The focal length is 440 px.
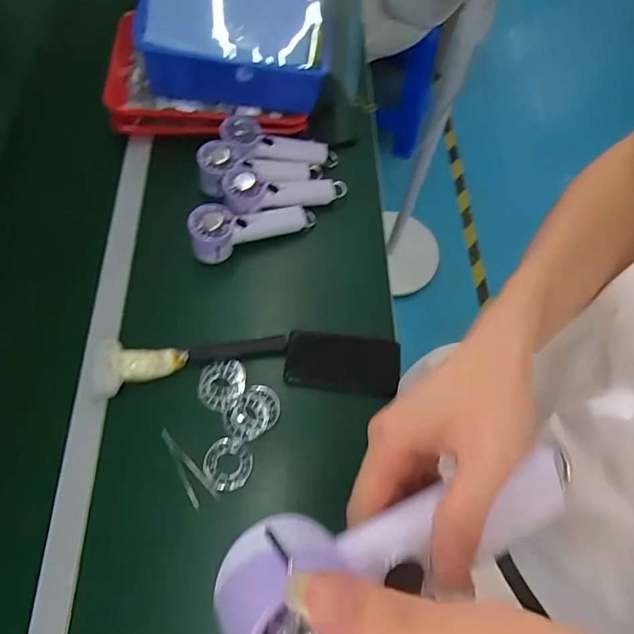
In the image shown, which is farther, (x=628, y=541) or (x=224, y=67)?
(x=224, y=67)

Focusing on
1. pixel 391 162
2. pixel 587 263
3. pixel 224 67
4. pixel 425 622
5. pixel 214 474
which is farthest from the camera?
pixel 391 162

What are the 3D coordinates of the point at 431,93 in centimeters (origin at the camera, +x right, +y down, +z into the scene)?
(44.3, -86.1, 169.4)

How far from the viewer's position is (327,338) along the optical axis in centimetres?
61.9

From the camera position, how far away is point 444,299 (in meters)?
1.510

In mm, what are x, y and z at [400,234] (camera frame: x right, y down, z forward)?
(302, -298, 1593)

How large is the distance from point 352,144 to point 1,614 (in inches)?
38.19

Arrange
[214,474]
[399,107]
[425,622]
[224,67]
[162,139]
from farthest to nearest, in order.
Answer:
[399,107], [162,139], [224,67], [214,474], [425,622]

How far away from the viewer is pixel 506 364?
0.749 feet

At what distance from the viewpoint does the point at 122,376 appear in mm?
568

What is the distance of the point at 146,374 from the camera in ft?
1.887

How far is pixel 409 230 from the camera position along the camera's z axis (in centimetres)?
160.2

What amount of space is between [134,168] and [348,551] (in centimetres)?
76.5

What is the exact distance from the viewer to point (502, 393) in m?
0.216

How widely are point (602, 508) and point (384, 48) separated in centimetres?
154.1

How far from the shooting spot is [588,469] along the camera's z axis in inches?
9.90

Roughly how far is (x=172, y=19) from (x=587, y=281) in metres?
0.796

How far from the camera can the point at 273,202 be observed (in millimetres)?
691

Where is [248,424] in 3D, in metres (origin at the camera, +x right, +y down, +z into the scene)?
(-0.089, 0.140, 0.573)

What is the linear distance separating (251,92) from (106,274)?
42.9 centimetres

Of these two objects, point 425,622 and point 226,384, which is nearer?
point 425,622

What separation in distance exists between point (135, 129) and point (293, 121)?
266 millimetres

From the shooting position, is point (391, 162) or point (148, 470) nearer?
point (148, 470)
